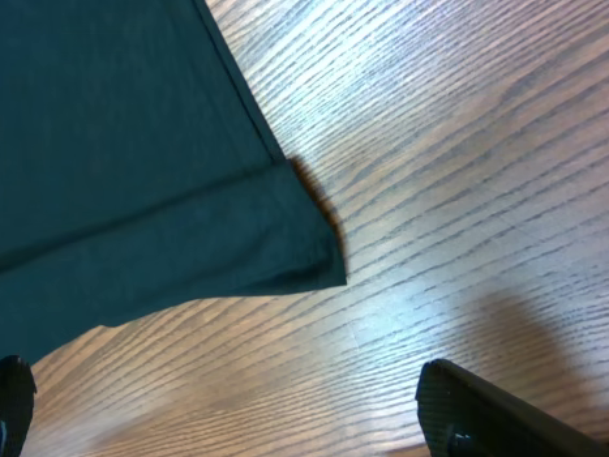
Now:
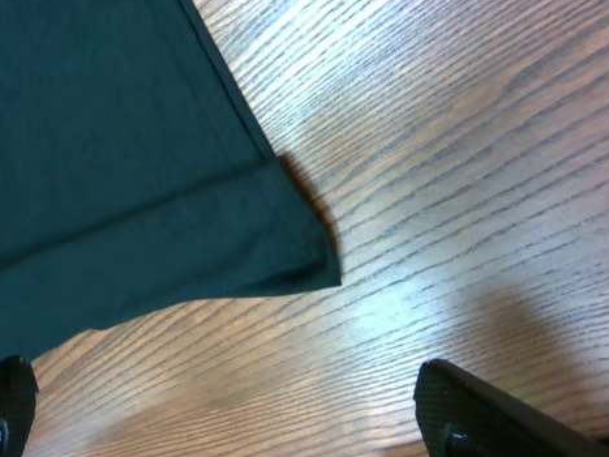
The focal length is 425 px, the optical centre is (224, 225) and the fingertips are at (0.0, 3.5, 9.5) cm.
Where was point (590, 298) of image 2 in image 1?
[587, 300]
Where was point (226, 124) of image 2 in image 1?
[240, 129]
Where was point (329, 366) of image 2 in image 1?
[334, 366]
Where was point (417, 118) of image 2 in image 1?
[420, 124]
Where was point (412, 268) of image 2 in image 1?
[415, 269]
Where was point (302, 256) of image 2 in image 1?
[309, 255]
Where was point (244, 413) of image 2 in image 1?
[249, 414]
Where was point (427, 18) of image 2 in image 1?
[428, 32]
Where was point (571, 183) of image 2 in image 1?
[567, 187]
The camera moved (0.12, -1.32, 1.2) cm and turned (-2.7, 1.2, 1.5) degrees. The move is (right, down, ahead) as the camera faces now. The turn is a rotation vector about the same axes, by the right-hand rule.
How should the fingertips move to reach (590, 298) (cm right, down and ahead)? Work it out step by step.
In image 1: (587, 300)
Lens distortion: small
With the camera's turn undone = (587, 300) rotated by (2.7, -1.2, -1.5) degrees = (571, 269)
Parallax in y = 269 - 298 = -29 px
Pixels from centre = 269 - 225 = 44 px
Depth = (focal length * move down - pixels from centre * move ahead) / parallax = (425 * (-1.32) - 44 * 1.2) / (-29) = (-561 - 52.8) / (-29) = -613.8 / (-29) = 21.2 cm
Right of the camera ≈ 18.5 cm
Down from the camera ≈ 3.7 cm
Offset = (right, down, depth) - fingertips = (18.5, 3.7, 21.2) - (0.0, 3.5, 9.5) = (18.5, 0.2, 11.7) cm
Between the fingers? no
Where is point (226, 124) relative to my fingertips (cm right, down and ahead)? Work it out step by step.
In image 1: (240, 129)
Lens distortion: small
With the camera's turn undone = (240, 129) rotated by (2.7, -1.2, -1.5) degrees = (228, 107)
Parallax in y = 107 - 124 = -17 px
Pixels from centre = 107 - 225 = -118 px
Depth = (focal length * move down - pixels from centre * move ahead) / parallax = (425 * (-1.32) - (-118) * 1.2) / (-17) = (-561 - (-141.6)) / (-17) = -419.4 / (-17) = 24.7 cm
Right of the camera = (x - centre x) * depth / focal length = (226 - 224) * 24.7 / 425 = 0.1 cm
Down from the camera = (y - centre y) * depth / focal length = (124 - 225) * 24.7 / 425 = -5.9 cm
Offset = (right, down, depth) - fingertips = (0.1, -5.9, 24.7) - (0.0, 3.5, 9.5) = (0.1, -9.4, 15.2) cm
Between the fingers? no
